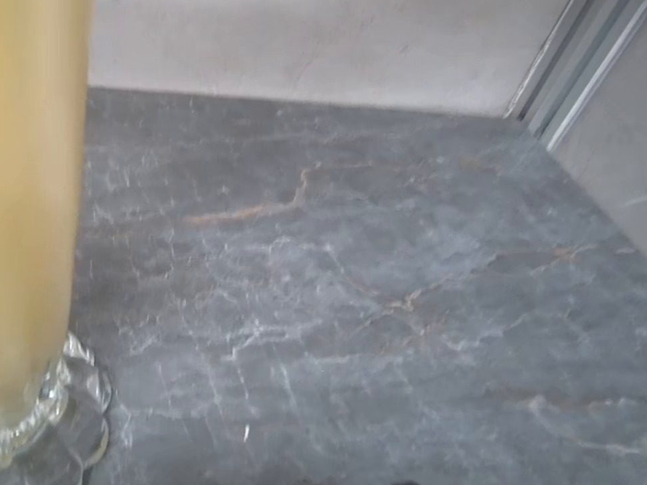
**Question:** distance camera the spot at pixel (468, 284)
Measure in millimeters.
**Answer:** The spot at pixel (468, 284) sits about 303 millimeters away.

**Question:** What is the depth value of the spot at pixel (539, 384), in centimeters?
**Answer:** Around 26.4 centimeters.

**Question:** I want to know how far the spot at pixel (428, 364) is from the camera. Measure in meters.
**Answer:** I'd estimate 0.252 meters.

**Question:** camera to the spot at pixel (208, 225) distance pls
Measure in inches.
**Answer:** Close to 10.9 inches.

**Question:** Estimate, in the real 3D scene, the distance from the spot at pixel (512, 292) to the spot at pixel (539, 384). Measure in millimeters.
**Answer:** Approximately 59 millimeters.

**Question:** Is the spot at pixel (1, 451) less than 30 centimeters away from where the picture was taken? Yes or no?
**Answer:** yes

